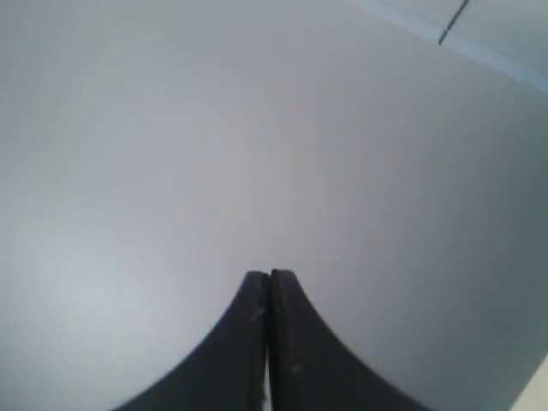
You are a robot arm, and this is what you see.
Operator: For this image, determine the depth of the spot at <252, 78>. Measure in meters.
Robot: 0.545
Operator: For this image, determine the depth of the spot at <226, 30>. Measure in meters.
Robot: 0.548
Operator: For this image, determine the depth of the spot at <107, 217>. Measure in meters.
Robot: 0.592
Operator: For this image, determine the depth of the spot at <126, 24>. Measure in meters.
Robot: 0.576
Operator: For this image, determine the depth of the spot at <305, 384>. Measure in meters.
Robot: 0.067
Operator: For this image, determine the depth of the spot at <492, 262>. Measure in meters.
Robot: 0.519
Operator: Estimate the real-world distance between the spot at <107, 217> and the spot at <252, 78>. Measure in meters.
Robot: 0.278
